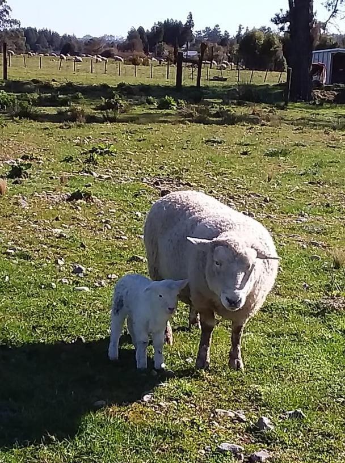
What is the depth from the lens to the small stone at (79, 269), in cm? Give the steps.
Edge pixels: (72, 270), (85, 270)
Real size across the view ≈ 16.8 cm
Size in pixels = 85 − 72 = 13 px
Focal length ≈ 700 px
Depth = focal length × real size / size in pixels = 700 × 16.8 / 13 = 904.6 cm
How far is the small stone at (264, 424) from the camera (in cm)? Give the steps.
Edge pixels: (255, 425), (273, 425)
Real size across the view ≈ 14.3 cm
Size in pixels = 273 − 255 = 18 px
Depth = focal length × real size / size in pixels = 700 × 14.3 / 18 = 556.1 cm
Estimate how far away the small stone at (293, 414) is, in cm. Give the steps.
Edge pixels: (280, 415), (305, 415)
Real size across the view ≈ 19.5 cm
Size in pixels = 305 − 280 = 25 px
Depth = focal length × real size / size in pixels = 700 × 19.5 / 25 = 546.0 cm
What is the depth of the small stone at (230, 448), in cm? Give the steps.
Edge pixels: (217, 446), (243, 450)
Real size across the view ≈ 19.2 cm
Size in pixels = √((243 − 217)² + (450 − 446)²) = 26 px
Depth = focal length × real size / size in pixels = 700 × 19.2 / 26 = 516.9 cm
